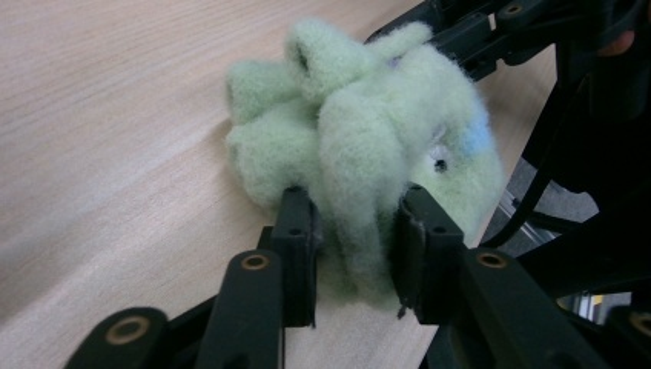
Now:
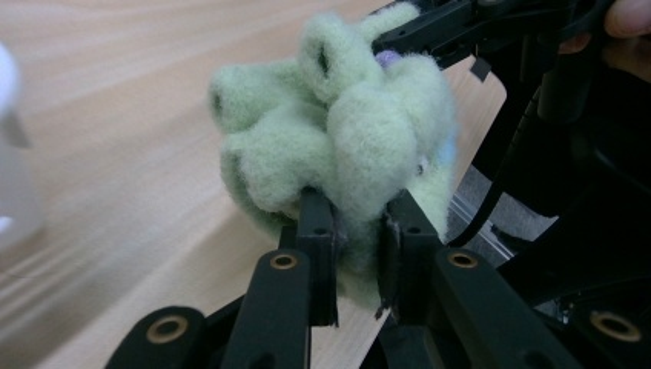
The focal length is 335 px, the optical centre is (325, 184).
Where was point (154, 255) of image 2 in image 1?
[96, 234]
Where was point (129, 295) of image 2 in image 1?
[48, 299]
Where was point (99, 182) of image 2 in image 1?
[9, 115]
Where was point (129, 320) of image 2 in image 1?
[45, 340]
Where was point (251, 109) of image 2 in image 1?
moved
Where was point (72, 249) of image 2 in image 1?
out of view
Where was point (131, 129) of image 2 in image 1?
[71, 41]
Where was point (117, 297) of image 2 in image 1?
[26, 302]
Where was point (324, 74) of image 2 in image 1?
moved
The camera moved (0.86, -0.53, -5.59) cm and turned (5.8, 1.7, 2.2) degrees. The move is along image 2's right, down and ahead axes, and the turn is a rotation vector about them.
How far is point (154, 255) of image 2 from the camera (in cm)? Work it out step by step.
In image 1: (96, 234)
Lens distortion: small
Corrected for the turn = (96, 234) rotated by (-5.8, -1.7, -2.2) degrees = (79, 280)
Shift in x = 79 - 154 = -75 px
Pixels from centre = 79 - 325 = -246 px
Depth = (focal length × move right - pixels from centre × move ahead) / shift = (335 × 0.86 - (-246) × (-5.59)) / (-75) = (288.1 - 1375.14) / (-75) = -1087.04 / (-75) = 14.5 cm
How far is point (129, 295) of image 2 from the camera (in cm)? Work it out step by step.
In image 1: (48, 299)
Lens distortion: small
Corrected for the turn = (48, 299) rotated by (-5.8, -1.7, -2.2) degrees = (24, 354)
Shift in x = 24 - 129 = -105 px
Pixels from centre = 24 - 325 = -301 px
Depth = (focal length × move right - pixels from centre × move ahead) / shift = (335 × 0.86 - (-301) × (-5.59)) / (-105) = (288.1 - 1682.59) / (-105) = -1394.49 / (-105) = 13.3 cm
